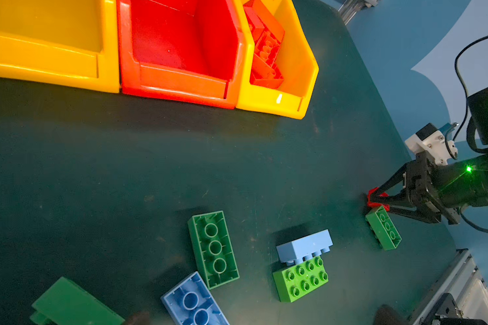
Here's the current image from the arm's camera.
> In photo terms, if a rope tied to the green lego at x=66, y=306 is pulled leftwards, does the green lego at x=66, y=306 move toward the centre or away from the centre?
Away from the centre.
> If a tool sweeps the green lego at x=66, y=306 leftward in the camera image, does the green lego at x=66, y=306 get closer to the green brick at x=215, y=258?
No.
